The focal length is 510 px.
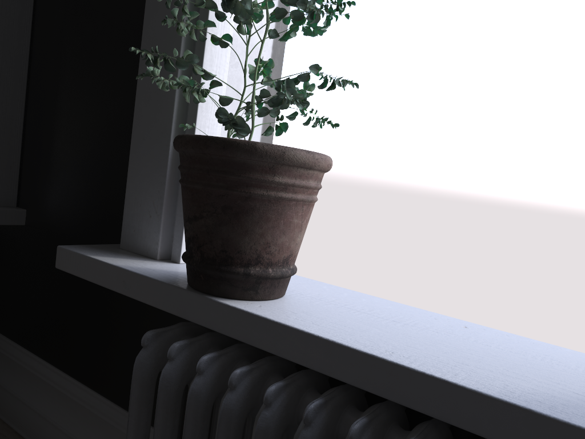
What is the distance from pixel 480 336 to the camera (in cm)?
109

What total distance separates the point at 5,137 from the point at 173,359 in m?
1.56

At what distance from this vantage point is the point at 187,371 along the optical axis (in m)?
1.07

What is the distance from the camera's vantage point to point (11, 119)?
2.12 metres

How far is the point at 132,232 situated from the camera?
4.95 ft

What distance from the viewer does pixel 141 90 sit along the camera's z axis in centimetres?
149

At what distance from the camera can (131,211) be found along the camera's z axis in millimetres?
1510

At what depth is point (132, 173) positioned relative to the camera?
4.94ft

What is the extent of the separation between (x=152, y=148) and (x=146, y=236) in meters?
0.26

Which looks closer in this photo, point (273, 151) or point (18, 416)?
point (273, 151)

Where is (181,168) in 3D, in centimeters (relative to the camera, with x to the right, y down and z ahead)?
(-25, -13, 112)

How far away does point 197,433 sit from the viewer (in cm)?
101

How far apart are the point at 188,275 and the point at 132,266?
0.23 m

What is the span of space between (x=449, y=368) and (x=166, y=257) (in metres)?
0.89

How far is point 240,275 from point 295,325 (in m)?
0.18

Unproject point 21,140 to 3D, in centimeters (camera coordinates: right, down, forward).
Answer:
(-116, -38, 216)

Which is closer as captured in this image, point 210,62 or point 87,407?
point 210,62

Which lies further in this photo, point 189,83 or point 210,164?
point 189,83

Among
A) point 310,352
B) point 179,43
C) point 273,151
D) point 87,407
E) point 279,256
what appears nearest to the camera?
point 310,352

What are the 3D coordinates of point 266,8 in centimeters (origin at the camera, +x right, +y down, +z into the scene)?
(-6, -52, 119)

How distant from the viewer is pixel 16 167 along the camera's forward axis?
2.17 metres

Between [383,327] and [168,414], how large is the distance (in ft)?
1.59

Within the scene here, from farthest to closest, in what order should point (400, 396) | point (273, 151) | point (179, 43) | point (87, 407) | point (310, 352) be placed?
point (87, 407), point (179, 43), point (273, 151), point (310, 352), point (400, 396)
